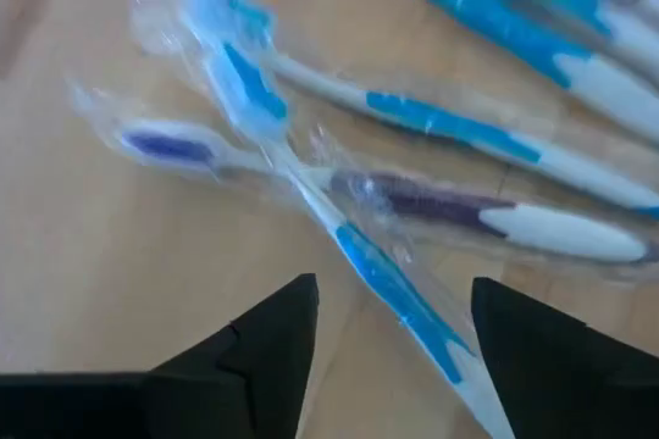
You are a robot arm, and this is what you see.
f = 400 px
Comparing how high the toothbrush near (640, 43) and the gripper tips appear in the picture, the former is higher.
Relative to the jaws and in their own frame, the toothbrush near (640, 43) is 9 cm right, 7 cm up and 6 cm forward.
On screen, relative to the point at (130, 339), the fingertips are higher.
